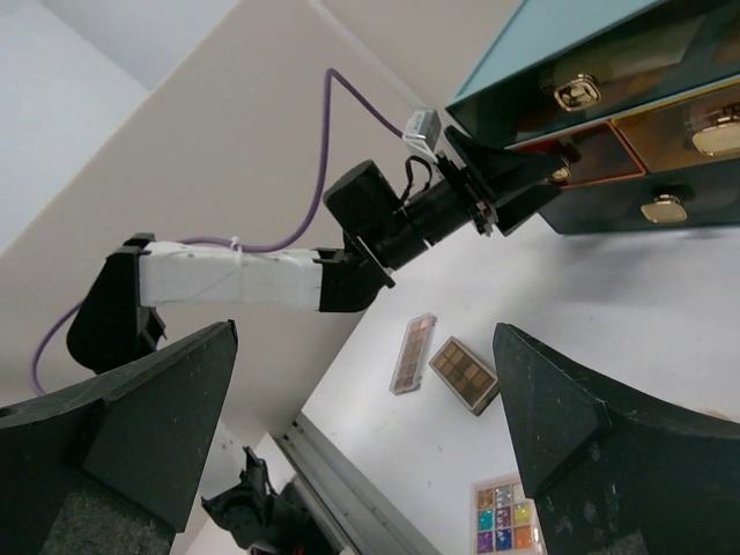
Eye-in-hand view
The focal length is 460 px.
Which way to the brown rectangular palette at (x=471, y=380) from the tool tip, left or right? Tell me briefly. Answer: I'm going with right.
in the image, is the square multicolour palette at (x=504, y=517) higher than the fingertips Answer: No.
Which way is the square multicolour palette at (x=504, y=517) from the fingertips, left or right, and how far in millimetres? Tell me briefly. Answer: Close to 118 mm right.
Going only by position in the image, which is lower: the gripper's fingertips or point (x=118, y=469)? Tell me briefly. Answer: In the image, point (x=118, y=469) appears lower than the gripper's fingertips.
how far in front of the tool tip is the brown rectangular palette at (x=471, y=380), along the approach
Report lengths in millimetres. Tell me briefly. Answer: 174 mm forward.
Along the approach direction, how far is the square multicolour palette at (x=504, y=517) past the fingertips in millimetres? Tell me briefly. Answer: Roughly 14 mm ahead of the tips.
